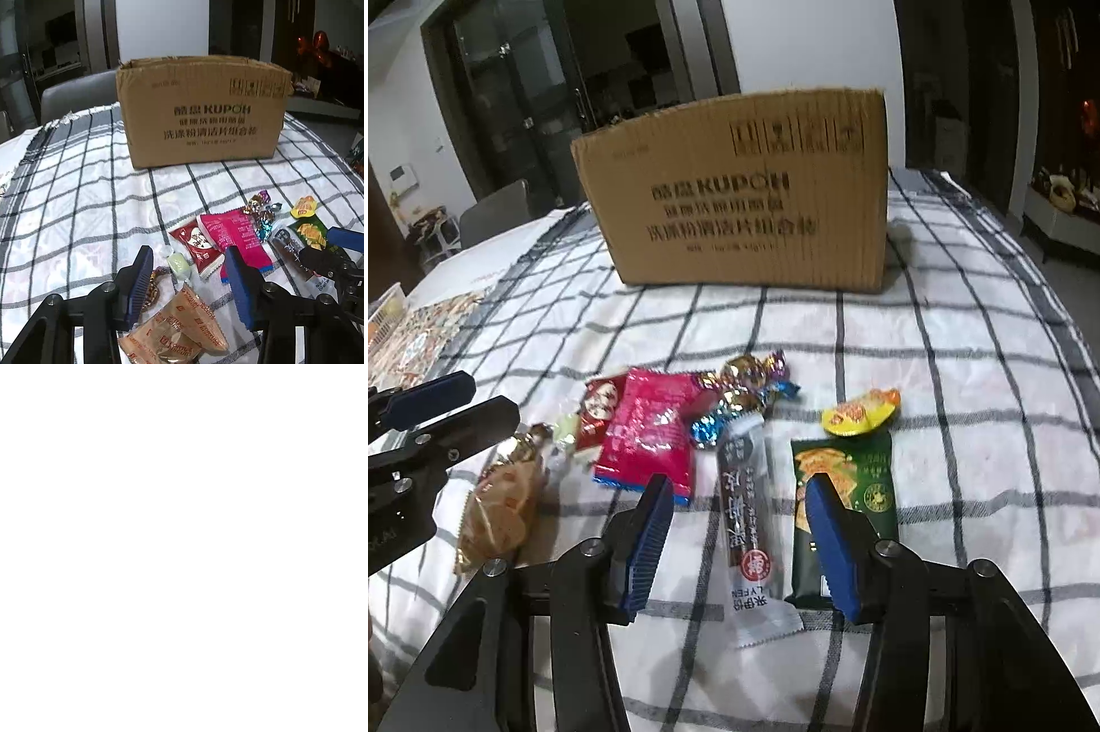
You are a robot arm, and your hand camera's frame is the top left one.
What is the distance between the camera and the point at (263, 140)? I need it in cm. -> 28.0 cm
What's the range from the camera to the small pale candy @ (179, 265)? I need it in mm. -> 172 mm
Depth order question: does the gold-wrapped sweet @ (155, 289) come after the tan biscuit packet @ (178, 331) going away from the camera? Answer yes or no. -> Yes
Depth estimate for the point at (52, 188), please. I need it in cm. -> 27.7 cm
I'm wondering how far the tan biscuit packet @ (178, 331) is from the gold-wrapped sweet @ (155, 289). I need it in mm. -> 58 mm
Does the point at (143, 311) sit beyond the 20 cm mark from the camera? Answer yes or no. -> No
